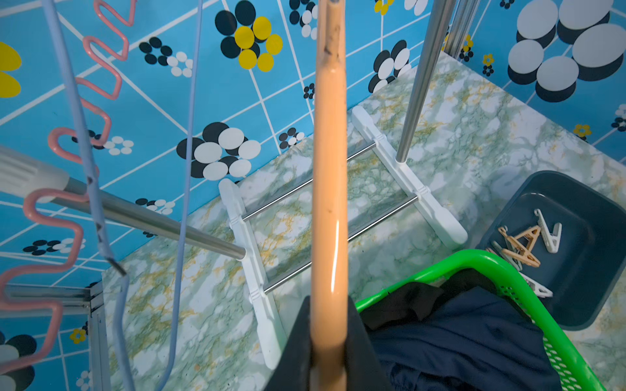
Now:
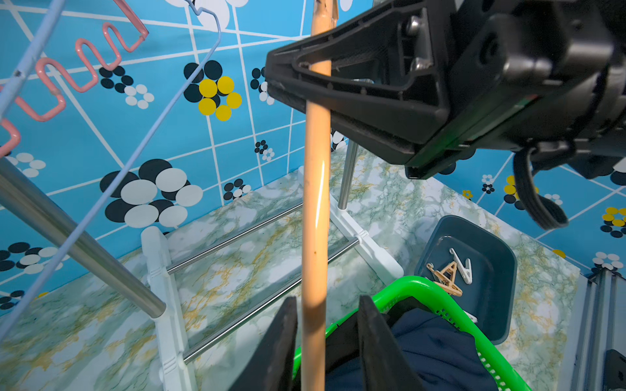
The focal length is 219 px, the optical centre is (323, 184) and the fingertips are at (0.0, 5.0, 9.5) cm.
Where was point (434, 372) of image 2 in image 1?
[486, 359]
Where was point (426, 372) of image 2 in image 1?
[477, 357]
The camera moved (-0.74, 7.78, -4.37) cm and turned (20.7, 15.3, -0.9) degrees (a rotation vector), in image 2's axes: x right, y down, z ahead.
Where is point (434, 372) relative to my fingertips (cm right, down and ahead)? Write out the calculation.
Same point in image 1: (486, 359)
Lens distortion: small
Without the rotation = (486, 359) rotated by (-20.7, -15.3, 0.9) degrees = (454, 493)
Shift in y = 493 - 372 = 121 px
Pixels from centre = 493 - 184 = 309 px
Depth = (focal length * move down - pixels from centre * move ahead) / shift = (219 * 7.78 - 309 * (-4.37)) / 121 = (1703.82 - (-1350.33)) / 121 = 3054.15 / 121 = 25.2 cm
Right of the camera ~ 12.8 cm
Down from the camera ~ 20.3 cm
From the fingertips = (right, down, depth) - fingertips = (12.8, 20.3, 25.2) - (0.0, 5.0, 9.5) = (12.8, 15.3, 15.7) cm
Between the fingers? no
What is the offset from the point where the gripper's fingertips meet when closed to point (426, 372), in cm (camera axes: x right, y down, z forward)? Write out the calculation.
Same point in image 1: (477, 357)
Lens distortion: small
Without the rotation = (477, 357) rotated by (-20.7, -15.3, 0.9) degrees = (444, 492)
Shift in y = 492 - 372 = 120 px
Pixels from centre = 492 - 184 = 308 px
Depth = (focal length * move down - pixels from centre * move ahead) / shift = (219 * 7.78 - 308 * (-4.37)) / 120 = (1703.82 - (-1345.96)) / 120 = 3049.78 / 120 = 25.4 cm
Right of the camera ~ 11.9 cm
Down from the camera ~ 20.5 cm
From the fingertips = (right, down, depth) - fingertips = (11.9, 20.5, 25.4) - (0.0, 5.0, 9.5) = (11.9, 15.5, 15.9) cm
Between the fingers? no
